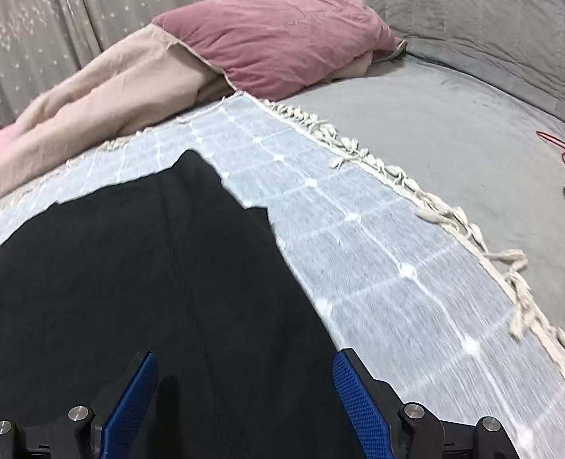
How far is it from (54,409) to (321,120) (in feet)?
1.555

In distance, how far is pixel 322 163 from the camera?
0.340m

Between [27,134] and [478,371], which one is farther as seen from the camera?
[27,134]

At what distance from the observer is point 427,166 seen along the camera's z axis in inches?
12.48

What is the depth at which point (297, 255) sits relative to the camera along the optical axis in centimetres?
23.0

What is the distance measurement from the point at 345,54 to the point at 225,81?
30.8 centimetres

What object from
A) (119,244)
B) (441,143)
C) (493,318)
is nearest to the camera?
(493,318)

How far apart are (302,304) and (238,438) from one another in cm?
8.1

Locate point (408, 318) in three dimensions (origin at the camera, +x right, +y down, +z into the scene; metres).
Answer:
(0.084, 0.054, 0.173)

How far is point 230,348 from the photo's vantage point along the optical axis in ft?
0.452

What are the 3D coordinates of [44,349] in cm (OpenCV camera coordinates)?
(-15.9, 7.5, 13.5)

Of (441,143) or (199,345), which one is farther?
(441,143)

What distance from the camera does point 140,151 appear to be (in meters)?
0.488

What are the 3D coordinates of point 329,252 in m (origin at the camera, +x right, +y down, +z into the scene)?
(0.037, 0.017, 0.228)

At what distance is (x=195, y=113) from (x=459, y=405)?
2.235ft

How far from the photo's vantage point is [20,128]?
665 millimetres

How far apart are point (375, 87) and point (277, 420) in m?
0.696

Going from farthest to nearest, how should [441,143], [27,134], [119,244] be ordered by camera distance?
1. [27,134]
2. [441,143]
3. [119,244]

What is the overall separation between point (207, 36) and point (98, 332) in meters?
0.651

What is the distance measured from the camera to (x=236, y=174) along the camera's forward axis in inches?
13.80

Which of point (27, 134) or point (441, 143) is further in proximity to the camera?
point (27, 134)

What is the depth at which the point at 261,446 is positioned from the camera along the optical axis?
98 mm

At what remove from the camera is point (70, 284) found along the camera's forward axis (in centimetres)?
17.8
